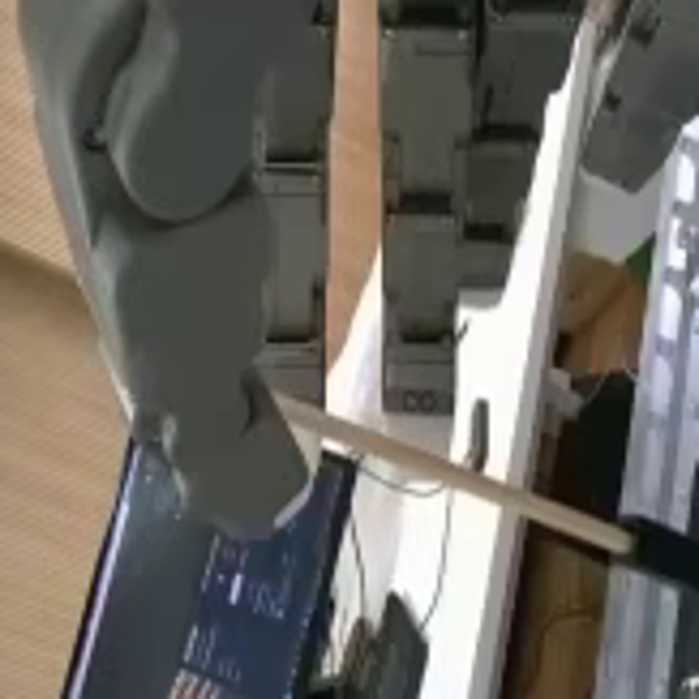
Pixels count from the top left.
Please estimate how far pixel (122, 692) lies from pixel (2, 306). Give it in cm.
about 199.4 cm
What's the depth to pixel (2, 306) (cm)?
about 243.9 cm
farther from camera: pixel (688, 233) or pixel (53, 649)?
pixel (53, 649)
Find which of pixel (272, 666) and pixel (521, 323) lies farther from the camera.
pixel (272, 666)
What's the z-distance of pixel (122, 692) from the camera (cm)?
about 82.7 cm
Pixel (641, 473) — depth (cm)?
about 23.5 cm
